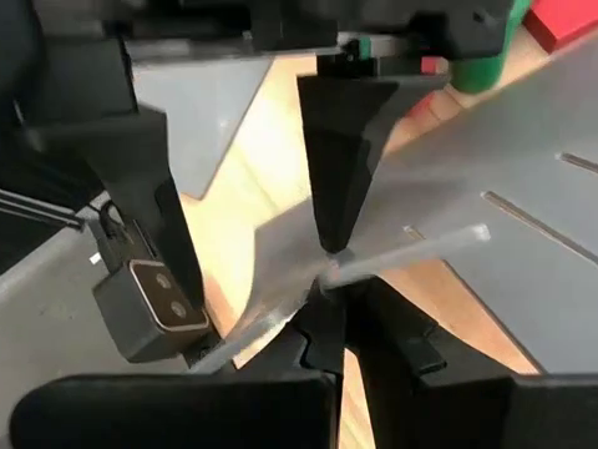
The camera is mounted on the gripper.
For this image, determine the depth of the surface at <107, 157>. 9.6 cm.
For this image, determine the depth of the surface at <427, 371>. 5.7 cm.
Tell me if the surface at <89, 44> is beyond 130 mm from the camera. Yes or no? No.
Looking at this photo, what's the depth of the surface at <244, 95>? 29.4 cm.
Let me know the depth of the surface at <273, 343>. 6.7 cm.
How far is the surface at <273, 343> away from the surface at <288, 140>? 22.2 cm.
